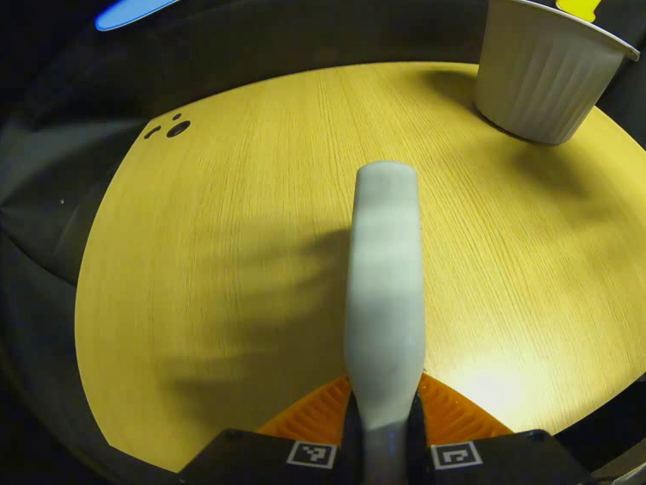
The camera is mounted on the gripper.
**Question:** Any idea how far the small broom near (386, 280) is from the wooden desktop near (219, 263) (centimeters)?
**Answer:** distance from the small broom near (386, 280) to the wooden desktop near (219, 263) is roughly 20.0cm

**Question:** Work out which of point (399, 125) and the wooden desktop near (219, 263) is closer to the camera.
**Answer:** Between point (399, 125) and the wooden desktop near (219, 263), the lens is nearest to the wooden desktop near (219, 263).

**Question:** 20cm: is point (211, 258) farther than that from the camera?
**Answer:** yes

**Question:** 6cm — is the small broom near (386, 280) closer than that to the camera?
**Answer:** no

**Question:** Tell me if point (408, 354) is farther away than point (242, 211).
**Answer:** no

**Question:** Estimate the camera's range to point (373, 408). Answer in centimeters.
**Answer:** The picture puts point (373, 408) at a depth of 9.6cm.

**Question:** Point (502, 194) and point (327, 326): which of them is farther from the lens?
**Answer:** Checking point (502, 194) against point (327, 326), the farther from the camera turns out to be point (502, 194).

